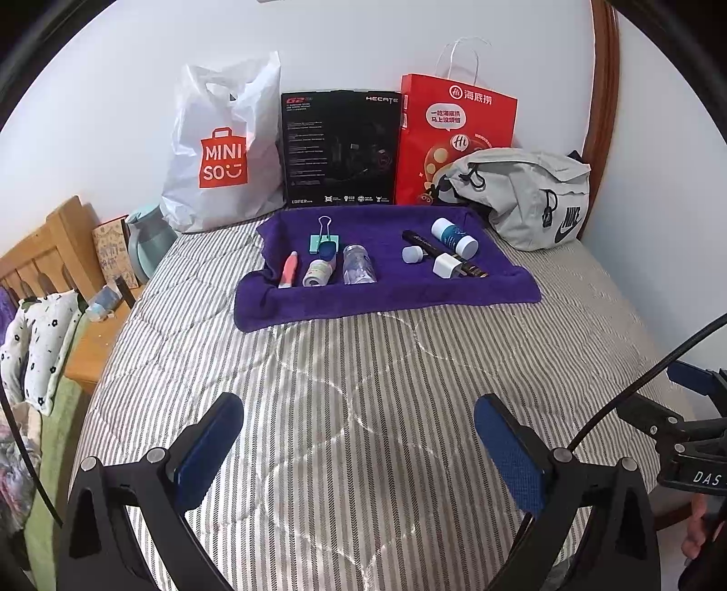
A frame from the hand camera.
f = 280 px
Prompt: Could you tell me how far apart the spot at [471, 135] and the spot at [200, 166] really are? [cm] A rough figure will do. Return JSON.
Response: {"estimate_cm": 48}

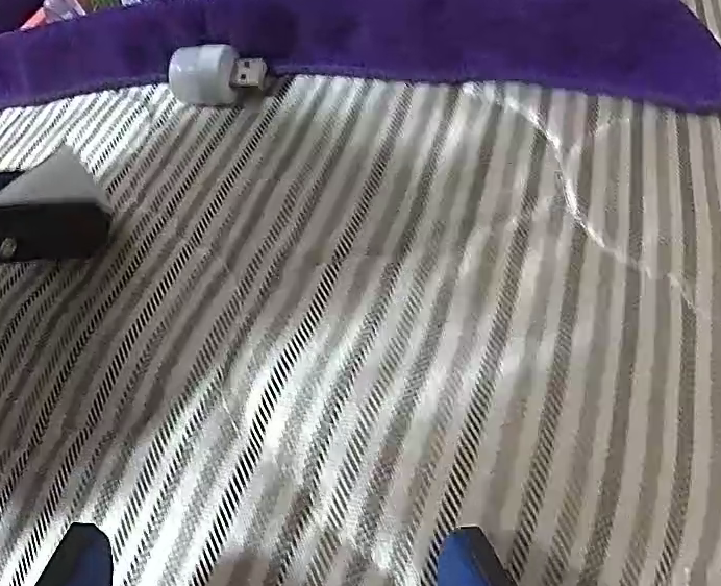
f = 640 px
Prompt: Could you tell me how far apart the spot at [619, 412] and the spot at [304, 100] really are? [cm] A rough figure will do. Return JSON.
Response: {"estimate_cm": 15}

